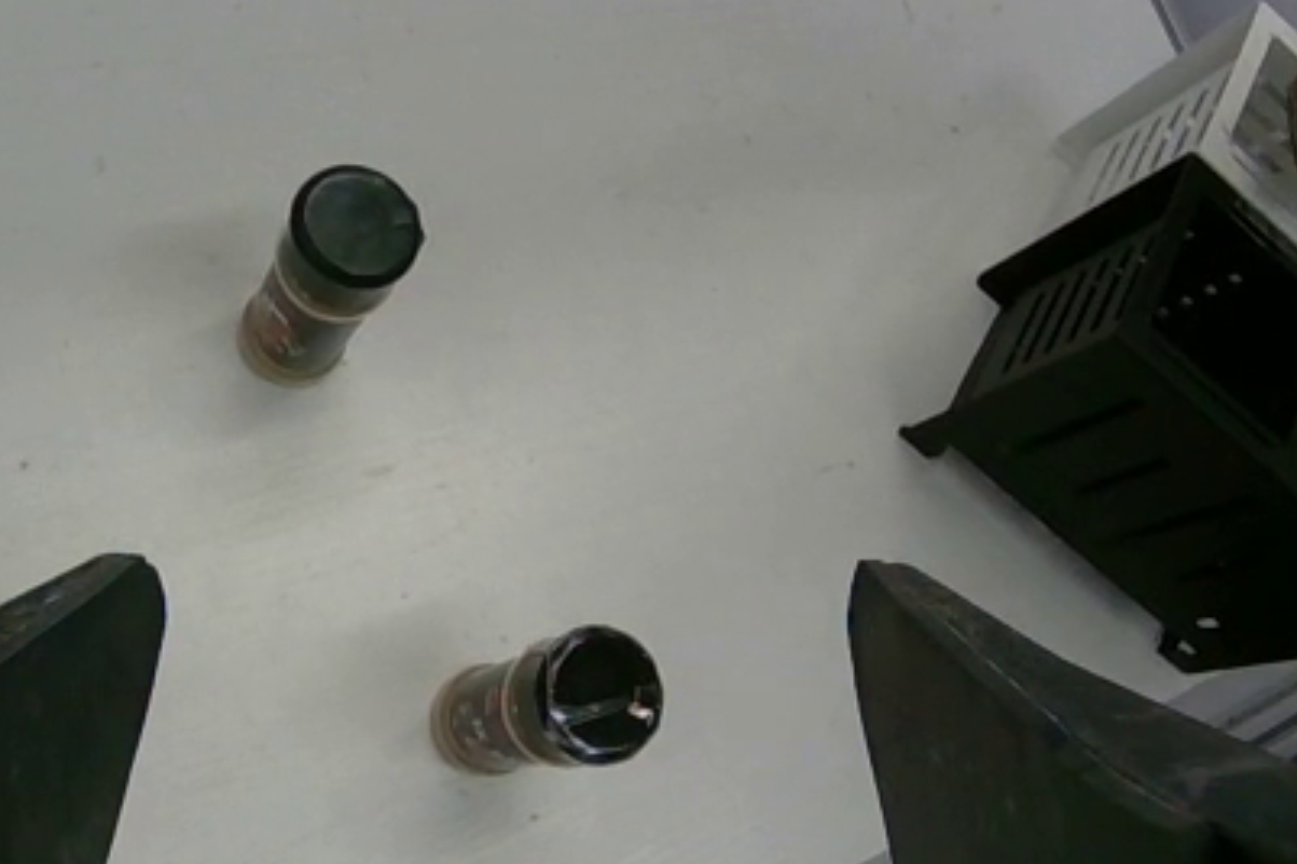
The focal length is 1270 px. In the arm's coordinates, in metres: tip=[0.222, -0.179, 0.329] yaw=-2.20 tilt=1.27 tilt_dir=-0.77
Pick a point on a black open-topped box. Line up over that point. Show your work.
Black open-topped box: at (1233, 435)
Going straight down, the gripper lands at: (152, 788)
Gap right in the image ~ 0.359 m
Gap up in the image ~ 0.132 m
Image right, in the arm's axes = (cos(yaw), sin(yaw)) = (cos(-2.20), sin(-2.20)) = (-0.589, -0.808)
Image up, in the arm's axes = (-sin(yaw), cos(yaw)) = (0.808, -0.589)
Move = gap right * image right + gap up * image up = 0.359 * (-0.589, -0.808) + 0.132 * (0.808, -0.589) = (-0.105, -0.368) m
Goal = tip + move = (0.222, -0.179) + (-0.105, -0.368) = (0.117, -0.547) m
Distance to move = sqrt((-0.105)**2 + (-0.368)**2) = 0.383 m
Lined up before moving (within 0.02 m)? 0.383 >= 0.02, so no
